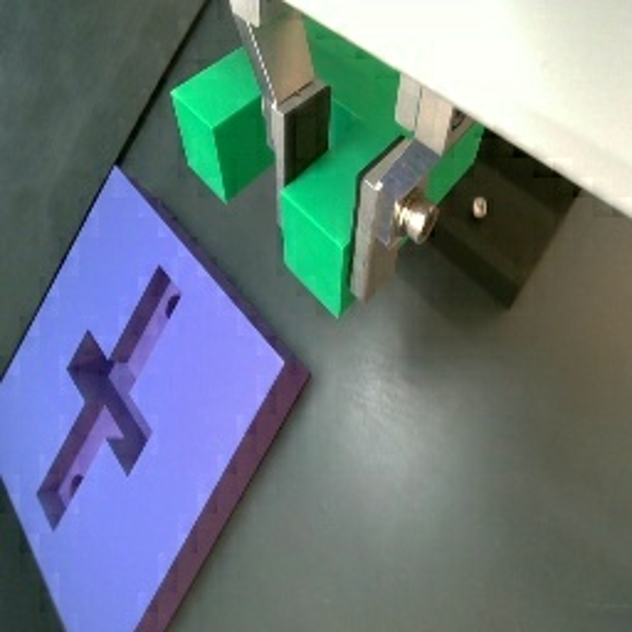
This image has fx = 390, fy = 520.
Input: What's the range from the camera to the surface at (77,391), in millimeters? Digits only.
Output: 330
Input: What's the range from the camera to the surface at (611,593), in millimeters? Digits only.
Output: 226
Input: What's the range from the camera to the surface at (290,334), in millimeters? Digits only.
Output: 327
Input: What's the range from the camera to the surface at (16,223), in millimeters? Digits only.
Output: 413
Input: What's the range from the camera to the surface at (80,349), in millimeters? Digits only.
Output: 341
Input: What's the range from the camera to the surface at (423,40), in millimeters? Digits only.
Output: 72
